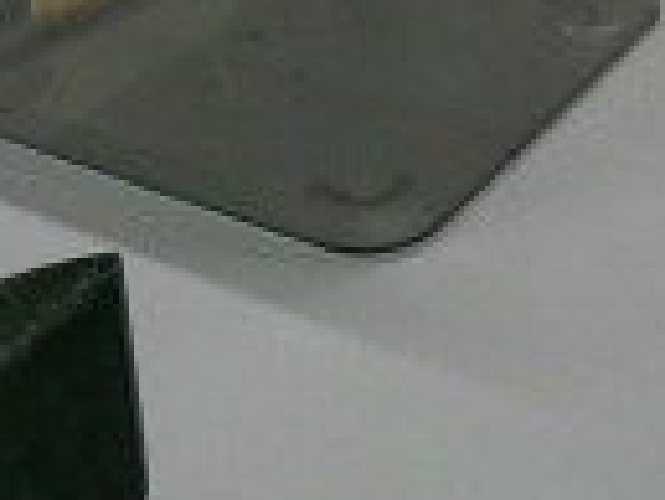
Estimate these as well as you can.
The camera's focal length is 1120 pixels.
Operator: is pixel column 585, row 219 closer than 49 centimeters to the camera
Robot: yes
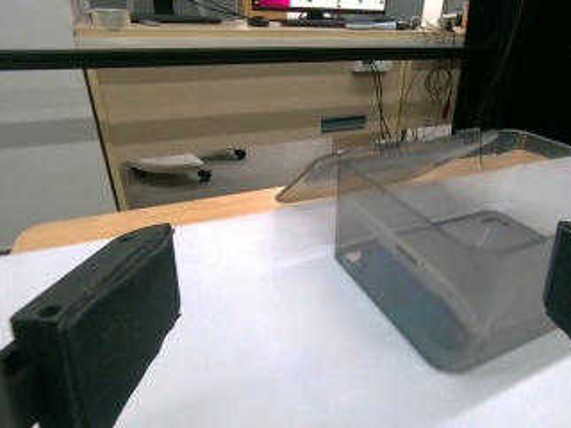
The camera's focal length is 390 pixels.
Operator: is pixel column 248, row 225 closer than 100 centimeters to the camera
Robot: yes
